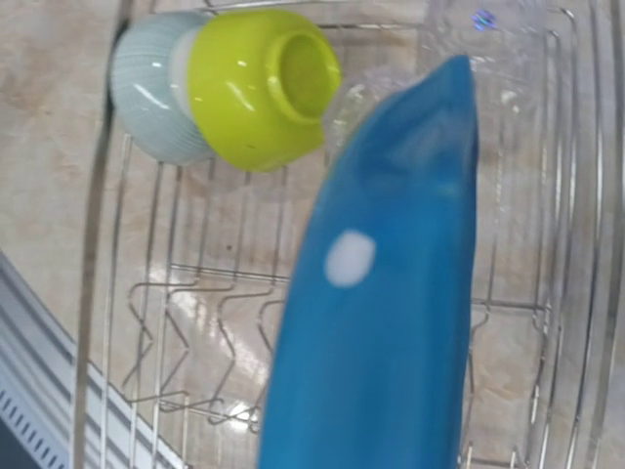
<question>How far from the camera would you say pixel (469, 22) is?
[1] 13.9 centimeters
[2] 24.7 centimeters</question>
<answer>2</answer>
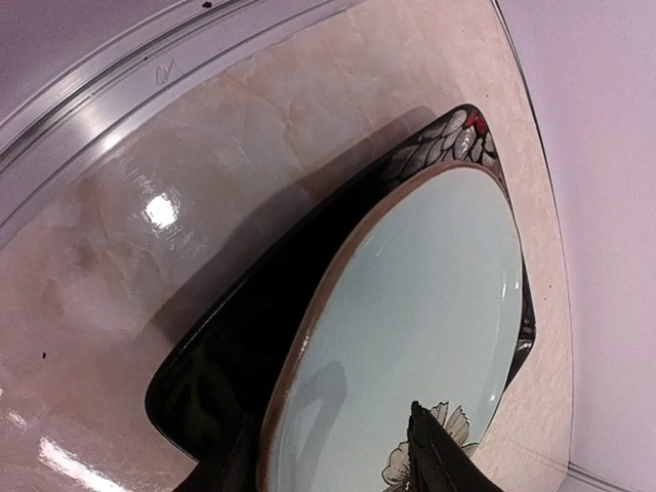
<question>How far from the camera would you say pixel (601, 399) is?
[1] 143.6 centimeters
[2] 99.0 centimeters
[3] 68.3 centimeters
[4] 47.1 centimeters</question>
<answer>4</answer>
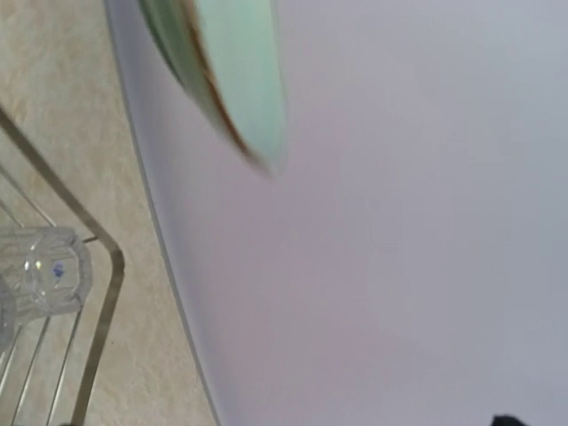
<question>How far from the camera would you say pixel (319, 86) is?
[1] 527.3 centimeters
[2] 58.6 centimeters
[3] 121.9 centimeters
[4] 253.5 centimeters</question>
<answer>2</answer>
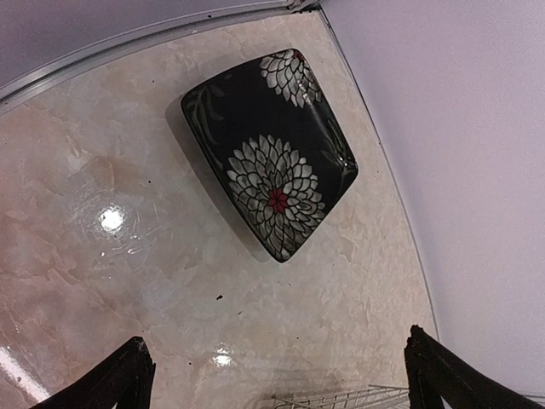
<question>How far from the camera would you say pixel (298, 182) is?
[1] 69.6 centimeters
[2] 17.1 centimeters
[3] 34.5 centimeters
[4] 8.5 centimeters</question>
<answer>3</answer>
